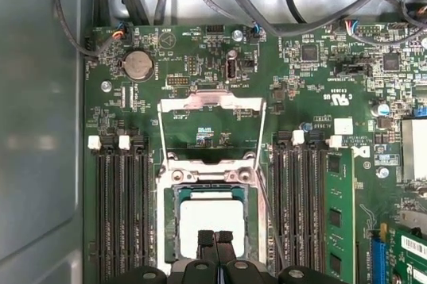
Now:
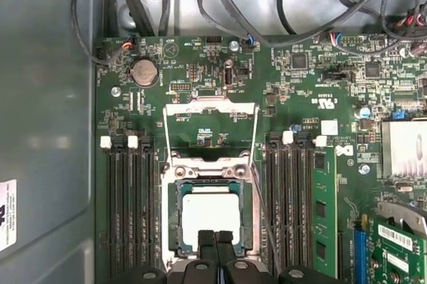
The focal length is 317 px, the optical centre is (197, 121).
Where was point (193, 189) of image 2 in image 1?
[192, 195]
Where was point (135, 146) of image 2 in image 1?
[127, 147]
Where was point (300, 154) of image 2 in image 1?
[311, 155]
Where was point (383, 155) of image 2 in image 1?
[404, 157]
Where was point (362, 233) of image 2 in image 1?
[381, 244]
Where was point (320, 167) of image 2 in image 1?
[335, 171]
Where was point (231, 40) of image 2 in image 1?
[234, 29]
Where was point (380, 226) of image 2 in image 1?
[404, 238]
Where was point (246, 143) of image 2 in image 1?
[251, 143]
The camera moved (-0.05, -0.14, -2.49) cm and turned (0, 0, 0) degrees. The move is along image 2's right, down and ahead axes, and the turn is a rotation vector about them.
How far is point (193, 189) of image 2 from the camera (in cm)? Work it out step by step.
Match in image 1: (192, 195)
Lens distortion: small
Corrected for the turn = (192, 195) rotated by (0, 0, 0) degrees = (192, 195)
Shift in y = 195 - 189 = 6 px, too small to triangulate
Depth ≈ 24.1 cm
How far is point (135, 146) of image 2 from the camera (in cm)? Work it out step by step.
Match in image 1: (127, 147)
Lens distortion: small
Corrected for the turn = (127, 147) rotated by (0, 0, 0) degrees = (127, 147)
Shift in x = 127 - 135 = -8 px, too small to triangulate
Depth ≈ 23.6 cm
